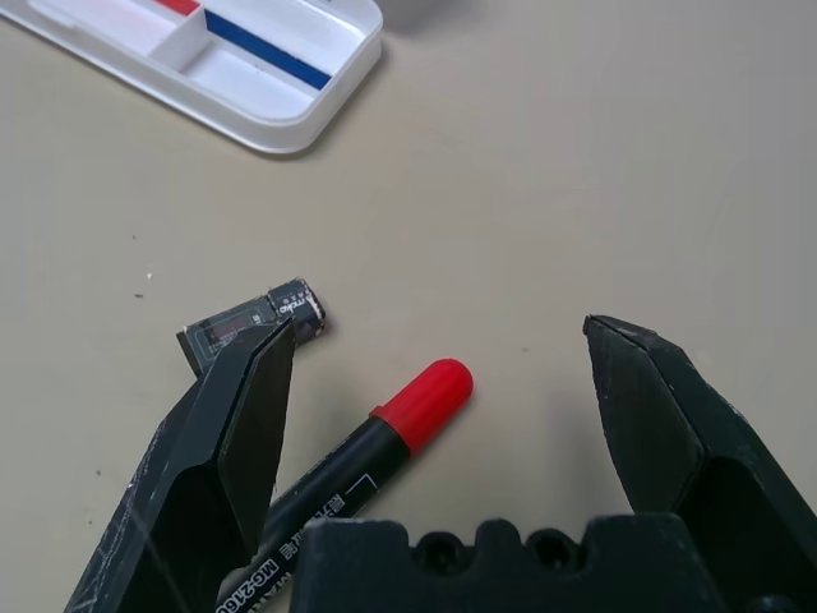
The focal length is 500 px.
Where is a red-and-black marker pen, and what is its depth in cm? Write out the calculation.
Pixel: (398, 428)
Endpoints: (316, 465), (359, 509)
Span in pixels = √((359 − 316)² + (509 − 465)²) = 62 px
Real span ≈ 1.7 cm
Depth = focal length × real span ÷ span in pixels = 500 × 1.7 ÷ 62 = 13.7 cm
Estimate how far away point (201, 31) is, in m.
0.20
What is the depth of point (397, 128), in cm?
21.1
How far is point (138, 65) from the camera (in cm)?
17.9
